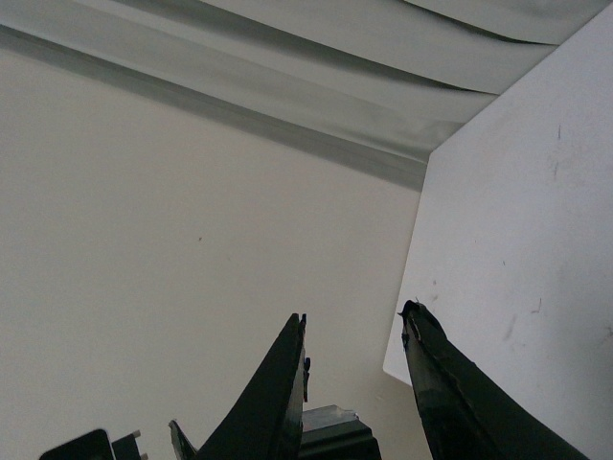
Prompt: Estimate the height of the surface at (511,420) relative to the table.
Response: about 250 mm

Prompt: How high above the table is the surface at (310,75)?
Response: about 301 mm

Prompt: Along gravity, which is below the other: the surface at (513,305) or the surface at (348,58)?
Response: the surface at (513,305)

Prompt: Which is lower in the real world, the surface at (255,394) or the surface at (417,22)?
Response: the surface at (417,22)

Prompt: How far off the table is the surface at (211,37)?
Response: about 457 mm

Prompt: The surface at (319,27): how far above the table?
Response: about 305 mm

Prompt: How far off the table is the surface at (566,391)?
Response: about 0 mm

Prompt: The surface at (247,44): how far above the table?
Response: about 402 mm

